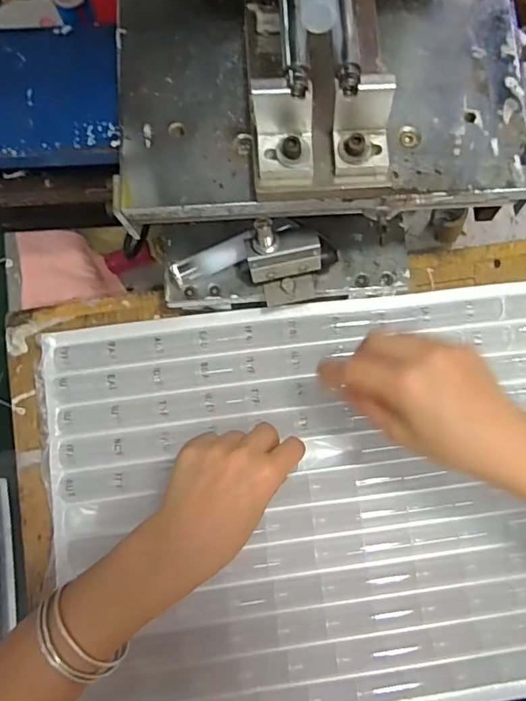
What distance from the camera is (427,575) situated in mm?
363

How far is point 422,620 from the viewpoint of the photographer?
357 mm

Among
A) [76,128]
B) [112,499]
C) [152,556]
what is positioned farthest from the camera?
[112,499]

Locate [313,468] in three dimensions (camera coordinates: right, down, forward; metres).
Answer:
(0.044, 0.101, 0.399)

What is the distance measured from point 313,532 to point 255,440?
11.1cm

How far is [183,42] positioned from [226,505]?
290 mm

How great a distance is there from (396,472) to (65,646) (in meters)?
0.252

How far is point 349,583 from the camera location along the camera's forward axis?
0.369 metres

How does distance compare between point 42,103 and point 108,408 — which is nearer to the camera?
point 42,103

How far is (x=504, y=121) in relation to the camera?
0.308 meters

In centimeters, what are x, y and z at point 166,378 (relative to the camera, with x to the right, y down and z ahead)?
(-7.6, 2.6, 41.8)

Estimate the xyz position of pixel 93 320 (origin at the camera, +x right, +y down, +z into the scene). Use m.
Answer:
(-0.142, -0.022, 0.455)

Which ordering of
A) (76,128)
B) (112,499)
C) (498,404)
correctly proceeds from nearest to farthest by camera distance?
(498,404) < (76,128) < (112,499)

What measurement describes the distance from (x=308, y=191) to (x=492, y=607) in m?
0.337

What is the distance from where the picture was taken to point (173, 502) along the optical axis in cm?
30.4

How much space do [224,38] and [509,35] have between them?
181 millimetres

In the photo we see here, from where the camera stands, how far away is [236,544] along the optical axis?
0.300 metres

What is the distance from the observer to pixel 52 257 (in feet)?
1.713

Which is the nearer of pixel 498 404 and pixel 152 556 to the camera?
pixel 498 404

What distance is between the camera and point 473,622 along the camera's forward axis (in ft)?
1.154

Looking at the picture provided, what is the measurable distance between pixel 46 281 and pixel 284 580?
365mm

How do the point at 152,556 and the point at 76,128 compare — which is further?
the point at 76,128

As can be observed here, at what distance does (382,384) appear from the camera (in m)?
0.282
